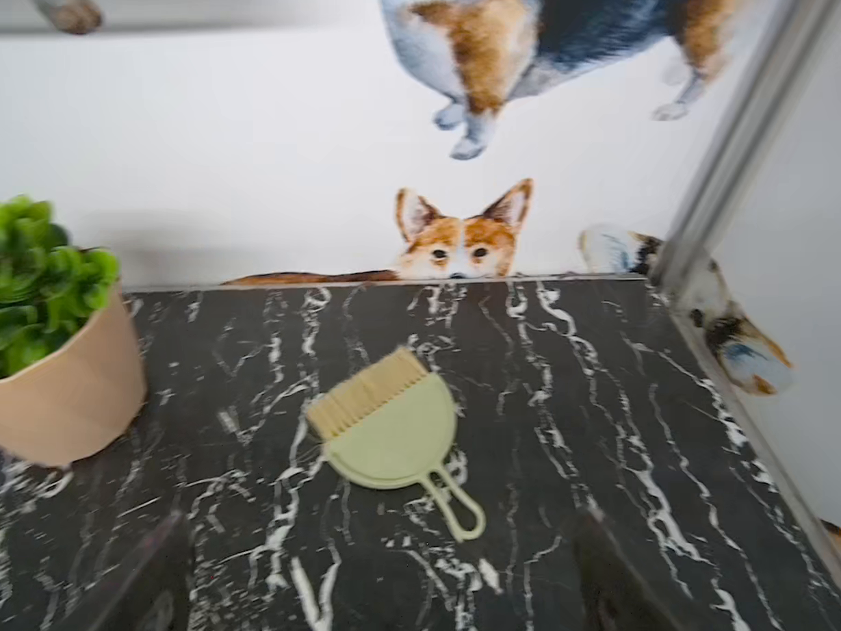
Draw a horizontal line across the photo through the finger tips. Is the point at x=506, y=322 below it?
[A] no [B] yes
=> A
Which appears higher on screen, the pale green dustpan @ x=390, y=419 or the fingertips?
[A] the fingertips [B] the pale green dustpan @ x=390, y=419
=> B
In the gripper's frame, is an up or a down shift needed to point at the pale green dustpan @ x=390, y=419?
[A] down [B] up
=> A
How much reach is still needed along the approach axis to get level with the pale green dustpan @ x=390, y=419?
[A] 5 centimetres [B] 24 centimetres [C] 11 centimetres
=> B
